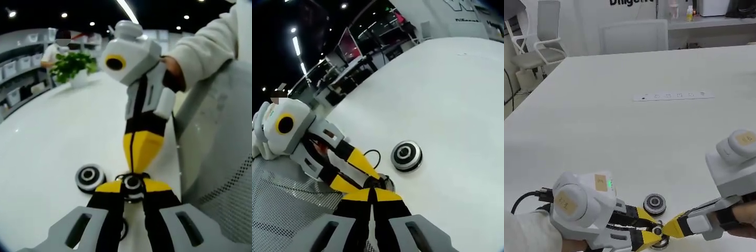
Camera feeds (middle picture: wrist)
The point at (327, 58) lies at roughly 3263 millimeters from the camera.
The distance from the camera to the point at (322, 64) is 3299 millimeters.
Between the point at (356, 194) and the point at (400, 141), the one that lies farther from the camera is the point at (400, 141).
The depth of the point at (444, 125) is 152 millimeters.
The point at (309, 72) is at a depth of 3291 millimeters.
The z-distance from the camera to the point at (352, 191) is 116 millimeters.
